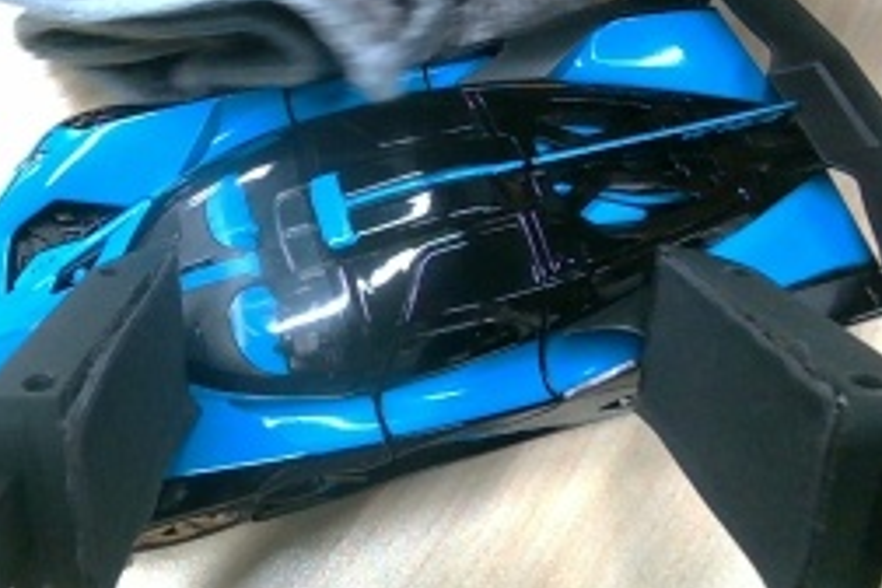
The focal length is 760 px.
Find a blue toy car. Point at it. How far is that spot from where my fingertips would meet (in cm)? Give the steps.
Where the fingertips would meet: at (408, 302), depth ≈ 11.4 cm
Blue toy car: at (418, 236), depth ≈ 11.5 cm
Ahead = object depth − fingertip depth = 11.5 − 11.4 = 0.1 cm
Right of the fingertips ≈ 0.2 cm
Down from the fingertips ≈ -1.0 cm
Total distance = √(ahead² + right² + down²) = √(0.1² + 0.2² + (-1.0)²) = 1.0 cm
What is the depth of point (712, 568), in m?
0.118
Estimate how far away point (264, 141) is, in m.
0.123
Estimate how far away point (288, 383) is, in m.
0.110
